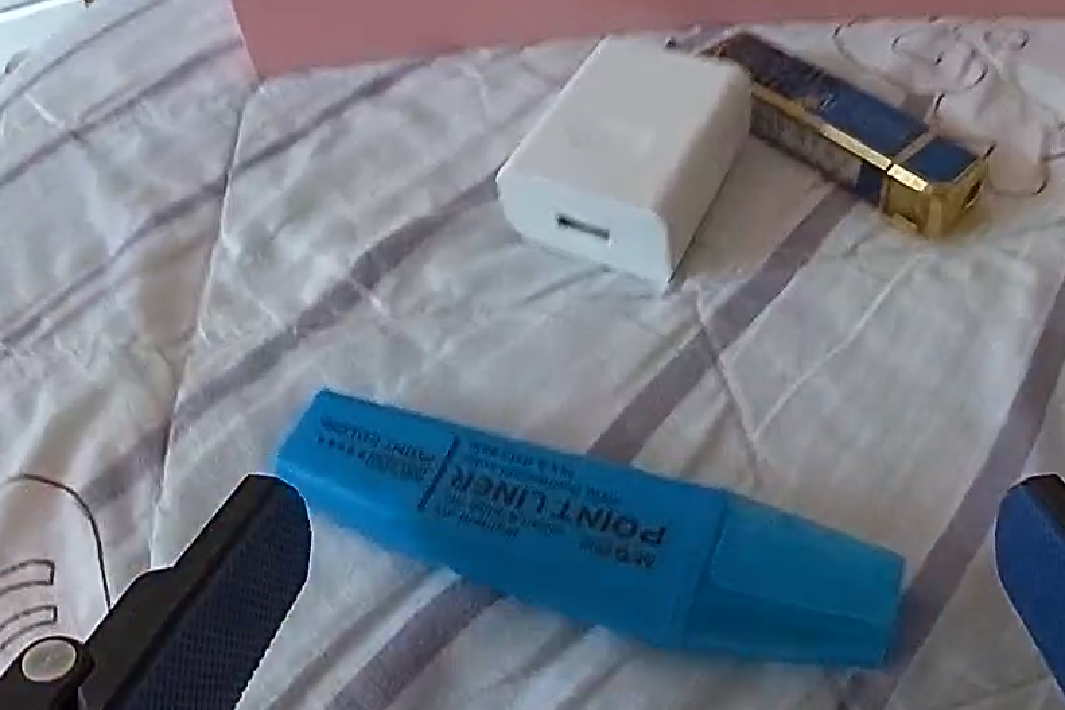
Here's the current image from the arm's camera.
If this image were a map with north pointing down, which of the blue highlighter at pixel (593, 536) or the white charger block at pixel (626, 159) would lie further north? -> the blue highlighter
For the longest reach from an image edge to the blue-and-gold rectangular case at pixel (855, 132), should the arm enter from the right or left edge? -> left
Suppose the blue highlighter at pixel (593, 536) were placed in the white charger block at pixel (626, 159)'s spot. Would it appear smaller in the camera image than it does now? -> yes
